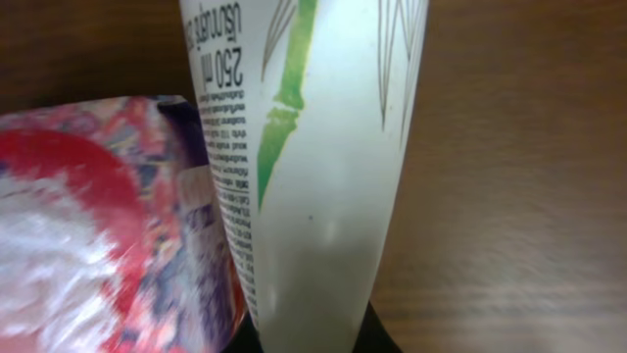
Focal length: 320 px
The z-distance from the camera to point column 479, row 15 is 15 centimetres.
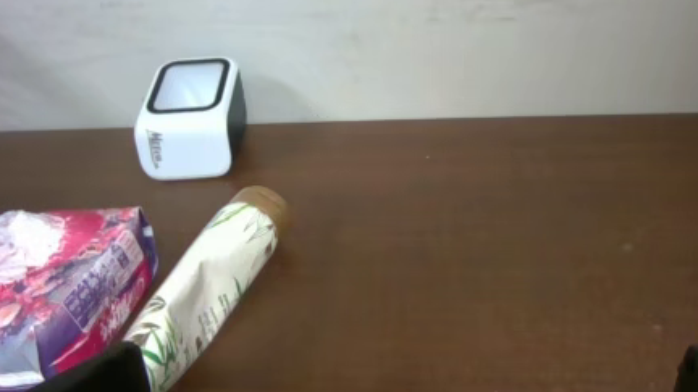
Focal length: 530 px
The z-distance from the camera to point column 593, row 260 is 37 centimetres.
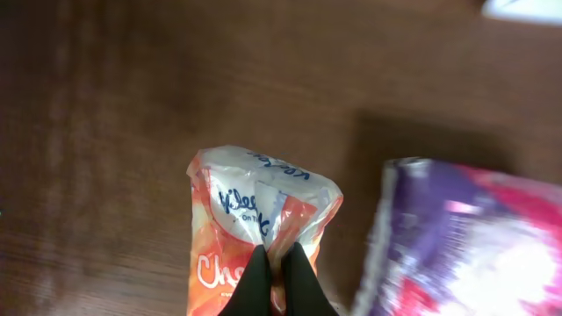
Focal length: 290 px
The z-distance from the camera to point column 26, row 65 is 23 centimetres.
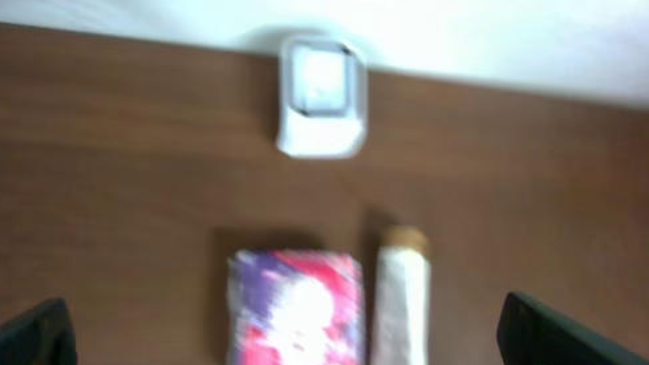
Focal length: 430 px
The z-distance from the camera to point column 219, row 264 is 48 centimetres.
